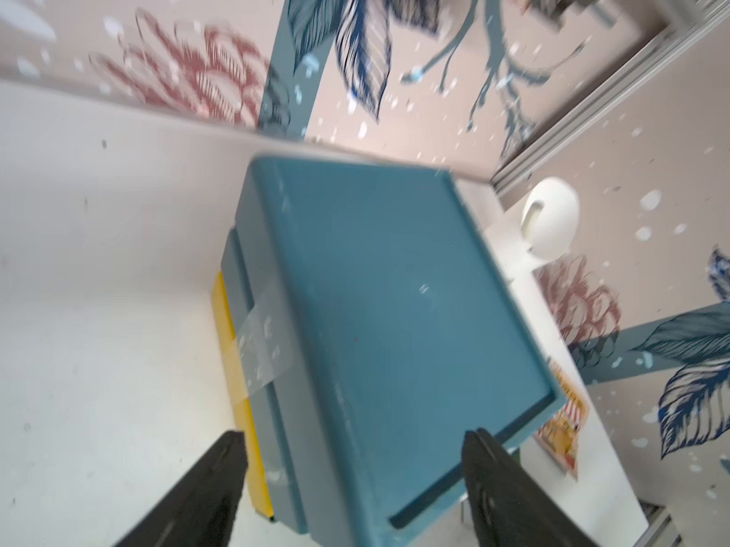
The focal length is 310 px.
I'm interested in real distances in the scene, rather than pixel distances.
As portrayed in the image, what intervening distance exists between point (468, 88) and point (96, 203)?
0.640m

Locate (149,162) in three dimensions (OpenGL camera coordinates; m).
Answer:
(-0.278, 0.134, -0.383)

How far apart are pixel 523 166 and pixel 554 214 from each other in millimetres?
314

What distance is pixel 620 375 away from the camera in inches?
26.53

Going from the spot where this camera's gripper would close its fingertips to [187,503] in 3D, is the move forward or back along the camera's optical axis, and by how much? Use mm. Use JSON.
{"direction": "back", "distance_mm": 31}

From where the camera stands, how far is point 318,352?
6.05 inches

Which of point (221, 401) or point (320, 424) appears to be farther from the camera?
point (221, 401)

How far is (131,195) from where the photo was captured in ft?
1.165

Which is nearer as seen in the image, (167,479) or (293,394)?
(293,394)

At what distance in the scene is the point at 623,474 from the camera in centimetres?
59.4

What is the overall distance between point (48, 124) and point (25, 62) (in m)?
0.100

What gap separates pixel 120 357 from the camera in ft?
0.946

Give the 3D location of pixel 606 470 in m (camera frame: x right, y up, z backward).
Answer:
(0.437, -0.335, -0.576)

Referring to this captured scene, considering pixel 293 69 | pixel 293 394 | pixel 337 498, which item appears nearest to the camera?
pixel 337 498

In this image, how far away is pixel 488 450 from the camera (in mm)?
84

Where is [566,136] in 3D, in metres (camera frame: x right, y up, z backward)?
(0.476, 0.303, -0.736)

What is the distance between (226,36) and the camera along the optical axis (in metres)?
0.411

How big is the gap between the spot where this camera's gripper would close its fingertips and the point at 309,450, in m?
0.077

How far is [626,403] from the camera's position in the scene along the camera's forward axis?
2.187 ft

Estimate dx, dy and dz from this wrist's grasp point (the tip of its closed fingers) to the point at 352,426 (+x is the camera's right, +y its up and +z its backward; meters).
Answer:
(-0.003, -0.019, -0.049)

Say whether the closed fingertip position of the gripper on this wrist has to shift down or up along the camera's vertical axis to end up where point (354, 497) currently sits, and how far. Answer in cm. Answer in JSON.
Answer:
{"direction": "down", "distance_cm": 4.3}

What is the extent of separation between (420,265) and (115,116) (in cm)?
44.3

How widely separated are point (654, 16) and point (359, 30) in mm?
561

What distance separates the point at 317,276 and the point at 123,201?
0.322 metres

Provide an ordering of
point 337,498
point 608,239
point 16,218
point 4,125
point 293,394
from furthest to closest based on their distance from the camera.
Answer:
1. point 608,239
2. point 4,125
3. point 16,218
4. point 293,394
5. point 337,498

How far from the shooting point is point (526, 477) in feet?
0.246

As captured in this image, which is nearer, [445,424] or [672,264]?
[445,424]
